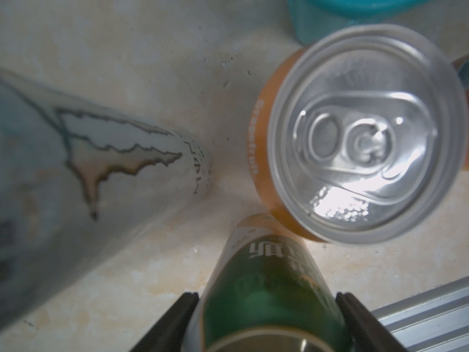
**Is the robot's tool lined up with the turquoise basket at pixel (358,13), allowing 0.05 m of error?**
No

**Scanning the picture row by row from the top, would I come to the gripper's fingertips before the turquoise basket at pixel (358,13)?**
No.

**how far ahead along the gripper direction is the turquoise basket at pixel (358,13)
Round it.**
It's 1 cm.

